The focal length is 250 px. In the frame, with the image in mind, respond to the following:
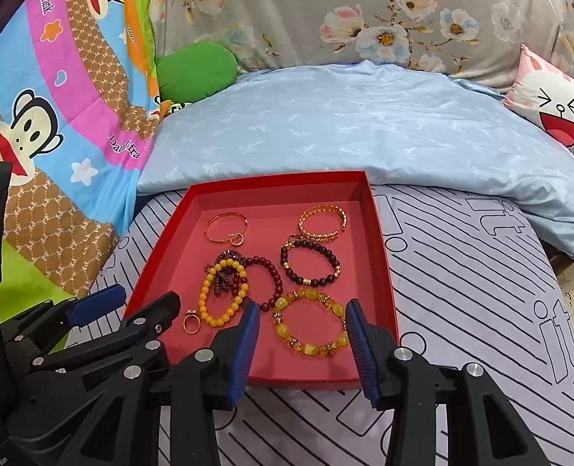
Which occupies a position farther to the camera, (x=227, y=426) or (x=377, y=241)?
(x=377, y=241)

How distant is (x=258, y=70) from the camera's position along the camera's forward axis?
3.003 ft

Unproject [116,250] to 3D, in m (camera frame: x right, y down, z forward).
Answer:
(-0.282, 0.025, 0.340)

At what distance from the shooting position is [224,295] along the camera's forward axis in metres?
0.253

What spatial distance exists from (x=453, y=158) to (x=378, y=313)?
29.6 cm

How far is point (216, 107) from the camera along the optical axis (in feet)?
2.158

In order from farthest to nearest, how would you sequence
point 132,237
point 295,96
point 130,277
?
point 295,96 > point 132,237 > point 130,277

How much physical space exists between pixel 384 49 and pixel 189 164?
2.979 feet

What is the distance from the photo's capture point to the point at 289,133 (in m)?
0.432

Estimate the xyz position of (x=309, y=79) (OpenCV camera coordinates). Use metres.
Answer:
(0.070, -0.537, 0.750)

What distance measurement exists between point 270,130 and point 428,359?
44.6 centimetres

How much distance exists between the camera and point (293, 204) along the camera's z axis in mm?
338

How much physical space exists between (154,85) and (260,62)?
18.03 inches

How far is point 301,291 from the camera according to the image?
0.771 feet

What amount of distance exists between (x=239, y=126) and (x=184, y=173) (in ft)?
0.602

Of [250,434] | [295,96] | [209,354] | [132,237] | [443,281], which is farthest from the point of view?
[295,96]

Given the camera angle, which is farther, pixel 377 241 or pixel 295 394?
pixel 377 241

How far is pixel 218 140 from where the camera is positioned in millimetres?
460

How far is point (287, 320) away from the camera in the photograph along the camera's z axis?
222 mm

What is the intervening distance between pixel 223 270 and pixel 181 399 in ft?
0.695

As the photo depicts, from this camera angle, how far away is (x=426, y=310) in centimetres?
20.1

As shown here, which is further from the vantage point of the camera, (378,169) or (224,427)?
(378,169)

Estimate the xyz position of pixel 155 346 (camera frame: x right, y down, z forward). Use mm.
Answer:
(-53, 44, 82)
